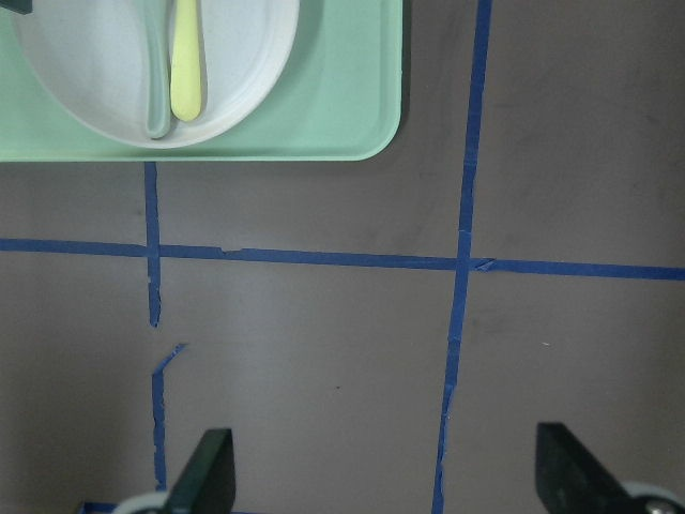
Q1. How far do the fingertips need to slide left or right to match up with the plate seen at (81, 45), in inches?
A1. Left: 8.1 in

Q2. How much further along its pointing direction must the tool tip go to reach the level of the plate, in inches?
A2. 8.6 in

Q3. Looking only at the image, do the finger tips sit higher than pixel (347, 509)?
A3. Yes

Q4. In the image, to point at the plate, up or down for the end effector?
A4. Up

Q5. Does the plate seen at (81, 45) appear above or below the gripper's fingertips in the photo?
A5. Above

